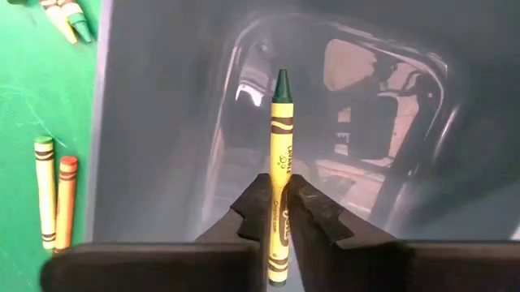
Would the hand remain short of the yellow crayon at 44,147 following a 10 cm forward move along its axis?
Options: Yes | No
No

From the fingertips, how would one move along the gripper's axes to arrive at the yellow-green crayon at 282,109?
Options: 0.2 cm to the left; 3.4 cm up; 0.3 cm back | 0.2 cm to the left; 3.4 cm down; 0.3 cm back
0.2 cm to the left; 3.4 cm up; 0.3 cm back

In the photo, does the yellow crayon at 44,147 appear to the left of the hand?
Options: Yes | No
Yes

